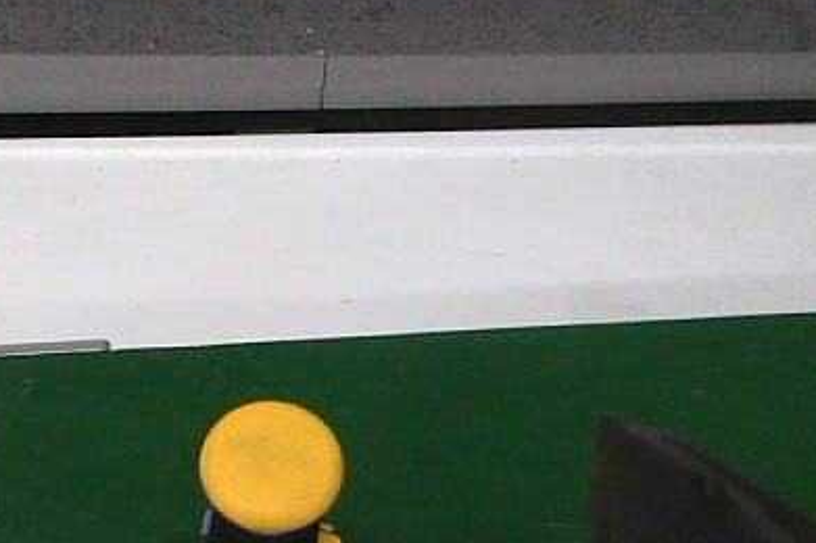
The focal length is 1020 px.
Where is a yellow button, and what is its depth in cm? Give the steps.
Position in the image: (270, 458)
Endpoints: (201, 467), (345, 467)
Size in pixels = 345 - 201 = 144 px
Physical size ≈ 3.9 cm
Depth = focal length × physical size / size in pixels = 1020 × 3.9 / 144 = 27.6 cm
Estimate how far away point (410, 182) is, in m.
0.538
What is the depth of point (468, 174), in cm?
54.4
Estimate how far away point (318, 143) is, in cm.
55.4
